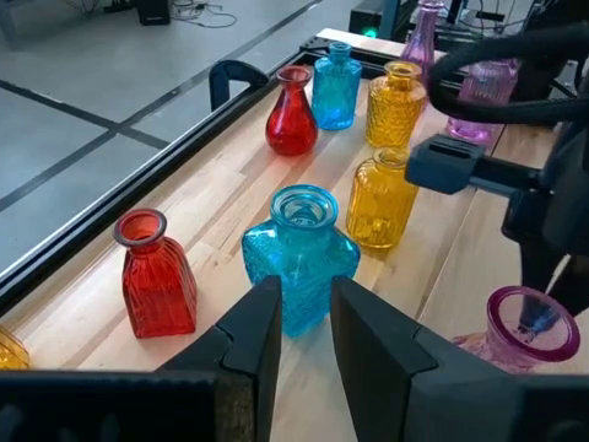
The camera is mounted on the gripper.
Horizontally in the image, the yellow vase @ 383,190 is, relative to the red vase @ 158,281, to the right.
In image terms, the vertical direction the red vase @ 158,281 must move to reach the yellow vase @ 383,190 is up.
